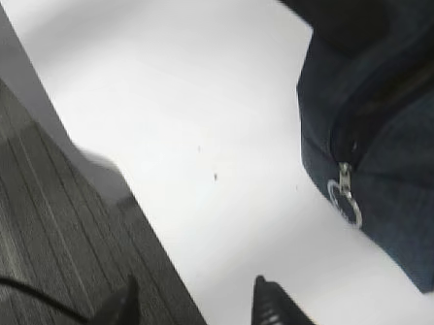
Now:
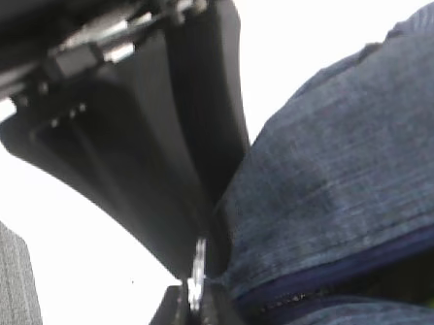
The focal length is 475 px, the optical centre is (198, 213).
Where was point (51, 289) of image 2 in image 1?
[149, 199]
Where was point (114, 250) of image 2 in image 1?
[194, 160]
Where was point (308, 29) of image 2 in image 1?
out of view
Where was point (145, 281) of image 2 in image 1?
[227, 177]
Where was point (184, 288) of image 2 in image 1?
on the gripper
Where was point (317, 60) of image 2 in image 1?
out of view
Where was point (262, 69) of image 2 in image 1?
out of view
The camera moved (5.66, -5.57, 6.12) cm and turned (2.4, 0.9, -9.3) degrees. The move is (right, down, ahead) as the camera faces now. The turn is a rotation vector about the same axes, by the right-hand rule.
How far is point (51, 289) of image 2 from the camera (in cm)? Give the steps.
Same point in image 1: (149, 199)
Lens distortion: small
With the camera's turn undone = (149, 199) rotated by (-2.4, -0.9, 9.3) degrees = (143, 210)
Disparity in x = 143 − 51 = 92 px
Pixels from centre = 143 − 198 = -55 px
Depth = (focal length × move right − pixels from centre × move ahead) ÷ disparity = (475 × 5.66 − (-55) × 6.12) ÷ 92 = (2688.5 − (-336.6)) ÷ 92 = 3025.1 ÷ 92 = 32.9 cm
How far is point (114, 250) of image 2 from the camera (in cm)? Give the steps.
Same point in image 1: (194, 160)
Lens distortion: small
With the camera's turn undone = (194, 160) rotated by (-2.4, -0.9, 9.3) degrees = (194, 179)
Disparity in x = 194 − 114 = 80 px
Pixels from centre = 194 − 198 = -4 px
Depth = (focal length × move right − pixels from centre × move ahead) ÷ disparity = (475 × 5.66 − (-4) × 6.12) ÷ 80 = (2688.5 − (-24.48)) ÷ 80 = 2712.98 ÷ 80 = 33.9 cm
